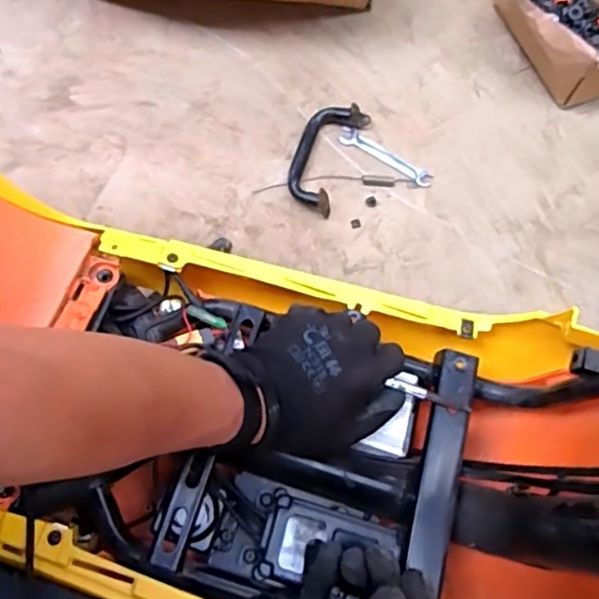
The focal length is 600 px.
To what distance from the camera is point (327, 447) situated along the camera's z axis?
1.467 ft

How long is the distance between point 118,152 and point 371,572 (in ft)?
1.949

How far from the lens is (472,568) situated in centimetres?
49.4

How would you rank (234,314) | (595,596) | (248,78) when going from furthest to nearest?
(248,78)
(234,314)
(595,596)

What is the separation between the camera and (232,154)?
0.765m

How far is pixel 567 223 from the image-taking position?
0.748 metres

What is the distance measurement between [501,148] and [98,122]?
533 mm

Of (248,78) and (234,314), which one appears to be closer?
(234,314)

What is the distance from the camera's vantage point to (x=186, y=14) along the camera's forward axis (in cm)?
79.9

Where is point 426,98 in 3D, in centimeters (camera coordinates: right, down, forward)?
(17.0, -27.0, 78.1)

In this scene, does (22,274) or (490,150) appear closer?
(22,274)

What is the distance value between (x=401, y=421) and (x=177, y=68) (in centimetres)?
57.4

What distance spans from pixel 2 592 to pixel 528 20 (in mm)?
775

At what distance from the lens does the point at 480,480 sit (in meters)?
0.480

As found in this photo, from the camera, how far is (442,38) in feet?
2.626

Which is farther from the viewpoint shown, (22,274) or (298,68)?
(298,68)

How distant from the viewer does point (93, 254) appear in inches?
18.94

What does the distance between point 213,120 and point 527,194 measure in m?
0.419

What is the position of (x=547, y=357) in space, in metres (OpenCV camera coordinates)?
(0.211, 0.048, 0.518)

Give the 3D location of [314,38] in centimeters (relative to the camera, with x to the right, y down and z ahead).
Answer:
(2.0, -36.2, 79.7)

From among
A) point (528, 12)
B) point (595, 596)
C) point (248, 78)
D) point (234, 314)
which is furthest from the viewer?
point (248, 78)

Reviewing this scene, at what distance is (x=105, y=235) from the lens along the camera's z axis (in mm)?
492

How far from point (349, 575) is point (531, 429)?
220 mm
